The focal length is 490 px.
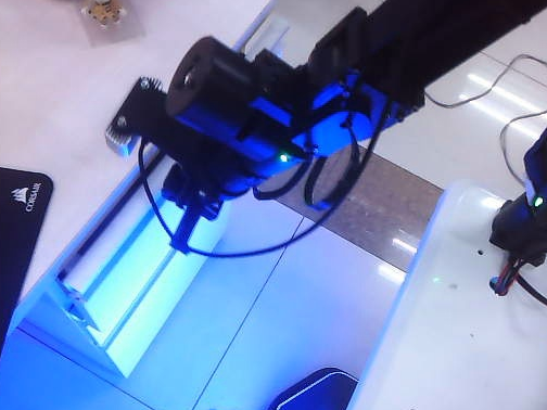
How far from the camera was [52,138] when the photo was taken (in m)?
0.487

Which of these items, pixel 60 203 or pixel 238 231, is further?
pixel 238 231

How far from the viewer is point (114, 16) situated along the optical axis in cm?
52.9

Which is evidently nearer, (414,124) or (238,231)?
(238,231)

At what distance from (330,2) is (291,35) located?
21.6 centimetres

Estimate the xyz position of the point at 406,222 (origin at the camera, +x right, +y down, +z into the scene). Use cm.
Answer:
(36.7, 5.0, 136.2)

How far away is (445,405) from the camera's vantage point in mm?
425

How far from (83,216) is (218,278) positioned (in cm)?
76.8

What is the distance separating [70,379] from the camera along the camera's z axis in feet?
3.458

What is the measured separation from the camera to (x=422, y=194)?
1413mm

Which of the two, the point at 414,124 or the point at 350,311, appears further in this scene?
the point at 414,124

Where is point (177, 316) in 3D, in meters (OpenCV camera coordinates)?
(-0.226, 0.262, 1.147)

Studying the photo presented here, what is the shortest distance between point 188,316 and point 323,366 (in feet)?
1.117

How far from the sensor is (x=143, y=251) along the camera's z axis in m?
0.669

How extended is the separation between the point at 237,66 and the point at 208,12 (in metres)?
0.311

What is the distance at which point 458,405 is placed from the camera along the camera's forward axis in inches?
16.80

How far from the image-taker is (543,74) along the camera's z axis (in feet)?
5.623

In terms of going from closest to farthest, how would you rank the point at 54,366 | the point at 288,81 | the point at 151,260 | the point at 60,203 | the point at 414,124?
the point at 288,81
the point at 60,203
the point at 151,260
the point at 54,366
the point at 414,124

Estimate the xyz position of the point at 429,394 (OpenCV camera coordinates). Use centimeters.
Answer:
(13.6, 16.6, 42.7)

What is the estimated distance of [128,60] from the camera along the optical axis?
54.3 cm

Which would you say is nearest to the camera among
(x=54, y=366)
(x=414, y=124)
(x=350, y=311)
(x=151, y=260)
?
(x=151, y=260)

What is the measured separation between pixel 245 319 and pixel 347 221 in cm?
38.9

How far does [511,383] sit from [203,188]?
0.328m
